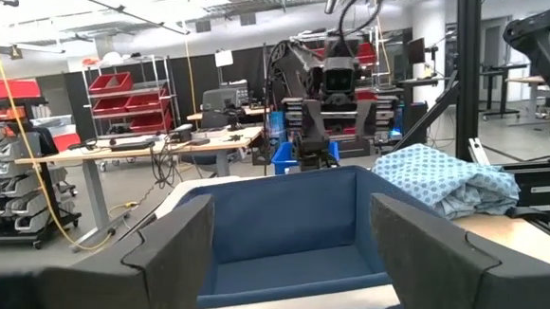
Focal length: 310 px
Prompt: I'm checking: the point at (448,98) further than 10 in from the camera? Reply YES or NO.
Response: YES

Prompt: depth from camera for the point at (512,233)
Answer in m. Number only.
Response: 0.510

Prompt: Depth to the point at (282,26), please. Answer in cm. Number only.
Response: 506.3

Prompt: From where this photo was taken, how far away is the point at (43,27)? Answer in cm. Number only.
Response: 478.1

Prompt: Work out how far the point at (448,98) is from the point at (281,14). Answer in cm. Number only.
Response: 486.9

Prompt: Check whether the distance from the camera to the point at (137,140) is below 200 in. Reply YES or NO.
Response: YES

